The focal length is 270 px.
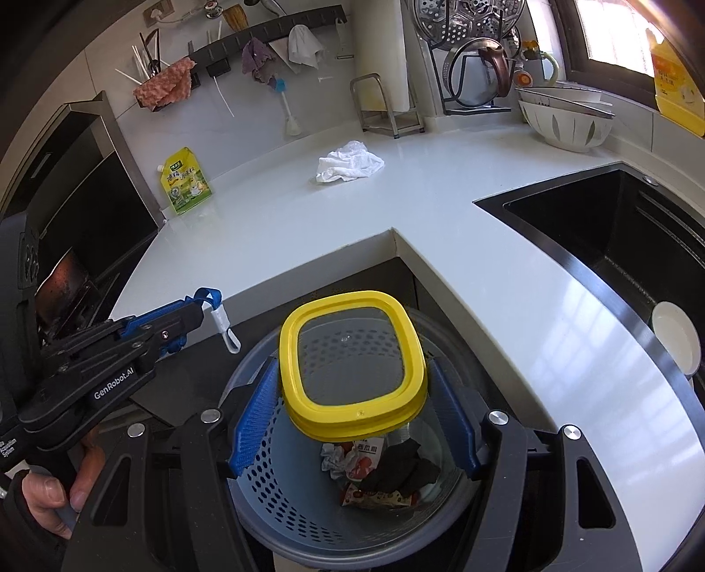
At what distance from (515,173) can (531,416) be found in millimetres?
313

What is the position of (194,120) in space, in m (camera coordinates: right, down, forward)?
(-0.438, -0.494, 0.526)

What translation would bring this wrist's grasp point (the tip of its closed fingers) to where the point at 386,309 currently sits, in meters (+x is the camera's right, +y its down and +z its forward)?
(0.014, -0.032, -0.003)

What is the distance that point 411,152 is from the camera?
0.427 meters

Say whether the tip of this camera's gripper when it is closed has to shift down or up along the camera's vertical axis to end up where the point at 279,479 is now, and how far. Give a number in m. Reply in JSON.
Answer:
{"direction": "down", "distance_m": 0.183}

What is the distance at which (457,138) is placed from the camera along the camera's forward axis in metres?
0.451

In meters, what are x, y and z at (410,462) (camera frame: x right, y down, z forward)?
(0.077, 0.226, 0.323)

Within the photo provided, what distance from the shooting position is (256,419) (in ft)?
0.276

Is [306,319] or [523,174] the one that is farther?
[523,174]

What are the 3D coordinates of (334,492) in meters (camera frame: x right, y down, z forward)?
(-0.030, 0.300, 0.343)

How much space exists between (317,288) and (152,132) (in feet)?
2.414

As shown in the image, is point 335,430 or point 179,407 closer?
point 335,430

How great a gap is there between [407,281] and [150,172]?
2.587 feet

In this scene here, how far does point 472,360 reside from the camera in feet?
0.688

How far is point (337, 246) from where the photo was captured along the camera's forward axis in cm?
26.2

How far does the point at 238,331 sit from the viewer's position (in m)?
0.287

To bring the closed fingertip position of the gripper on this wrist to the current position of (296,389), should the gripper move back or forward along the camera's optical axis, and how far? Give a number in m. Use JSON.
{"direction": "back", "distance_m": 0.022}

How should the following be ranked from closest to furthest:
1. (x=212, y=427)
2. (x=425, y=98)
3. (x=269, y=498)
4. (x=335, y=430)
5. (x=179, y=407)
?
(x=212, y=427), (x=335, y=430), (x=269, y=498), (x=179, y=407), (x=425, y=98)

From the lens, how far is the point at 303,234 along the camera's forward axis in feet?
0.982

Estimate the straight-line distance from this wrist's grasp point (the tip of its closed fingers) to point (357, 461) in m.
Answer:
0.333

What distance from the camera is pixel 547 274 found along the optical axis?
16.6cm

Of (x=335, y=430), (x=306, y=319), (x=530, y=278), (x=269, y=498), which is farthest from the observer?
(x=269, y=498)

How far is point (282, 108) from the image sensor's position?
588 mm

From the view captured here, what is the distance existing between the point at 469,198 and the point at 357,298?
0.714 ft

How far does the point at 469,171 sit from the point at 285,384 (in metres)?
0.353

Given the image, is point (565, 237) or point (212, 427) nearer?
point (212, 427)

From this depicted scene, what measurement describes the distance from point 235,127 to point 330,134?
27.2cm
